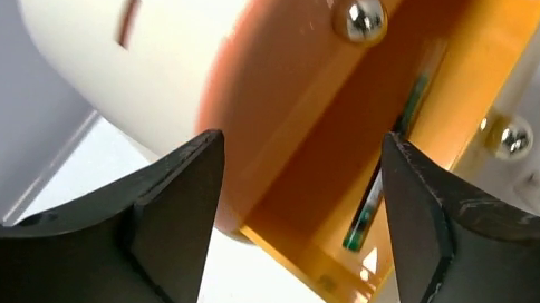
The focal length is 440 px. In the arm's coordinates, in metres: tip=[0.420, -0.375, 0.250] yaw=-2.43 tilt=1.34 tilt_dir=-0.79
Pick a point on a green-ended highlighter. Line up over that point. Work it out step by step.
Green-ended highlighter: at (357, 227)
Spot straight below the gripper: (370, 206)
Offset right in the picture ≈ -0.007 m
Offset up in the picture ≈ -0.011 m
Picture right, in the arm's axes = (cos(yaw), sin(yaw)) = (cos(-2.43), sin(-2.43)) = (-0.757, -0.653)
Picture up, in the arm's axes = (-sin(yaw), cos(yaw)) = (0.653, -0.757)
Move = offset right × picture right + offset up × picture up = -0.007 × (-0.757, -0.653) + (-0.011) × (0.653, -0.757) = (-0.002, 0.013) m
Goal = tip + move = (0.420, -0.375) + (-0.002, 0.013) = (0.418, -0.362) m
Length of the move = √((-0.002)² + 0.013²) = 0.013 m
Lined up before the move (within 0.02 m)? 0.013 < 0.02, so yes
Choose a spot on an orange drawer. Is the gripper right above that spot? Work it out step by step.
Orange drawer: at (304, 31)
Spot straight below the gripper: (370, 206)
Offset right in the picture ≈ -0.001 m
Offset up in the picture ≈ 0.049 m
Picture right, in the arm's axes = (cos(yaw), sin(yaw)) = (cos(-2.43), sin(-2.43)) = (-0.757, -0.653)
Picture up, in the arm's axes = (-sin(yaw), cos(yaw)) = (0.653, -0.757)
Move = offset right × picture right + offset up × picture up = -0.001 × (-0.757, -0.653) + 0.049 × (0.653, -0.757) = (0.033, -0.036) m
Goal = tip + move = (0.420, -0.375) + (0.033, -0.036) = (0.453, -0.411) m
Length of the move = √(0.033² + (-0.036)²) = 0.049 m
Lined up (within 0.02 m)? 0.049 ≥ 0.02, so no
